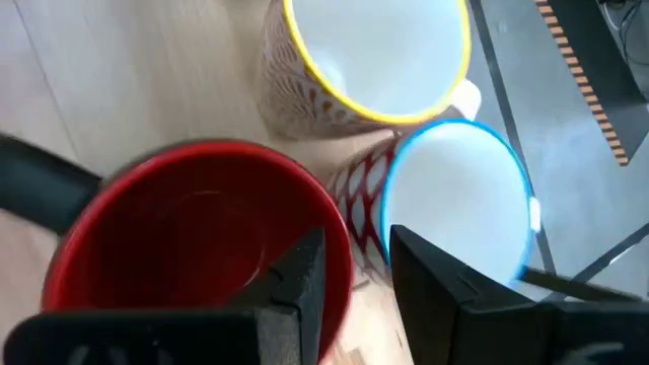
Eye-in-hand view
Operator: Say whether the arm needs to shift left or right to align with the red-patterned mug seen at (x=438, y=181).
Robot: Right
Operator: How far should the fingers shift up or down, in the wrist frame, to be in line with the red-patterned mug seen at (x=438, y=181) (centimetres)?
Robot: 0.8 centimeters up
Operator: Give me the depth of the red-patterned mug seen at (x=438, y=181). (in centimetres)
Robot: Approximately 13.9 centimeters
